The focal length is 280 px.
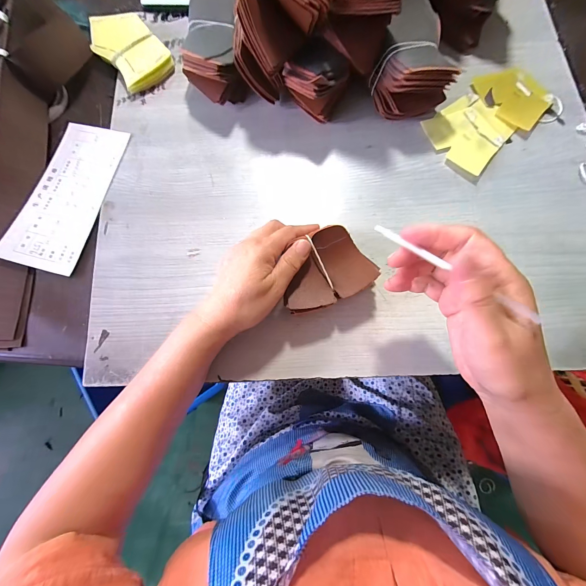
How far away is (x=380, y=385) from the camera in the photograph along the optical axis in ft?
1.670

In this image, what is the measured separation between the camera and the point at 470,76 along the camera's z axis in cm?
38.2

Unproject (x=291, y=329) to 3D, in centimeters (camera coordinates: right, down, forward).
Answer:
(-0.2, 4.0, 31.0)

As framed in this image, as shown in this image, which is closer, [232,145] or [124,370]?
[124,370]

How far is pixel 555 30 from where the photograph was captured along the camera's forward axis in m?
0.413

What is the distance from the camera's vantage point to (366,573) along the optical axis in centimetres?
18.0

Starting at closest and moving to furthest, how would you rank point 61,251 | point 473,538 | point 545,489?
point 473,538, point 545,489, point 61,251

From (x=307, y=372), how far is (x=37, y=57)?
545 millimetres

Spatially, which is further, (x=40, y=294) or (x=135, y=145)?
(x=135, y=145)

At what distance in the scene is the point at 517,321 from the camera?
17.4 centimetres

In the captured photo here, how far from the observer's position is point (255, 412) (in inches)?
18.27

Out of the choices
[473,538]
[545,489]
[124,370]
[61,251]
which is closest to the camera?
[473,538]

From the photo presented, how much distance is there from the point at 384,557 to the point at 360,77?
480 mm

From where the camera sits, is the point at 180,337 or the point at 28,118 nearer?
the point at 180,337

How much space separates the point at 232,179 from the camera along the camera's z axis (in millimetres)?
358

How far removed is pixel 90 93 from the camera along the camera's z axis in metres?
0.413

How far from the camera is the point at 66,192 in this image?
0.365 m

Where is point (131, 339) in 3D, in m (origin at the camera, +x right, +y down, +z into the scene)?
(-0.188, 0.054, 0.320)

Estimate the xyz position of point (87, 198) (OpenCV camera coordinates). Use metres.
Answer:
(-0.269, -0.124, 0.360)

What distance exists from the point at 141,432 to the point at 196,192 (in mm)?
276

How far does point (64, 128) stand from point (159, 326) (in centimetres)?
32.2

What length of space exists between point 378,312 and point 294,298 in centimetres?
10.1

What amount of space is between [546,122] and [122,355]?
2.000 feet
